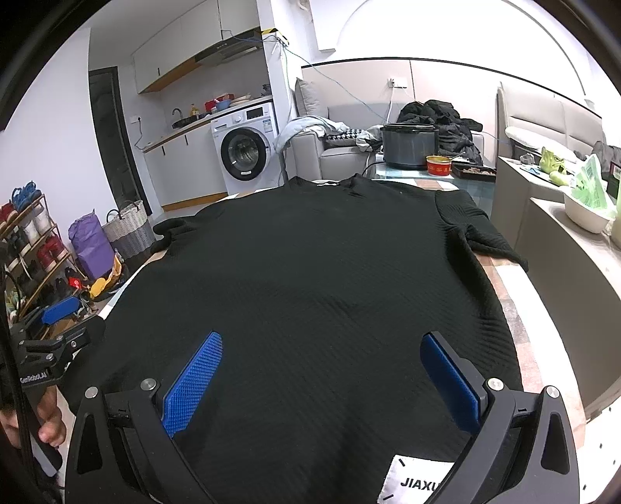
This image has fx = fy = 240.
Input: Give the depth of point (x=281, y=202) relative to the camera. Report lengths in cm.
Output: 49.7 cm.
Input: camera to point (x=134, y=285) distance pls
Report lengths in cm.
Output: 30.2 cm.
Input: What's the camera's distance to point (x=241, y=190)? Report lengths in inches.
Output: 85.8 in.
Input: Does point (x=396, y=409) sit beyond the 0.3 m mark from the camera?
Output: No.
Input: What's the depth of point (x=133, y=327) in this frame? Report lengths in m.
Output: 0.233 m.
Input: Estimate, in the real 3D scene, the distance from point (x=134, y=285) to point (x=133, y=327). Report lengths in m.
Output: 0.103 m.
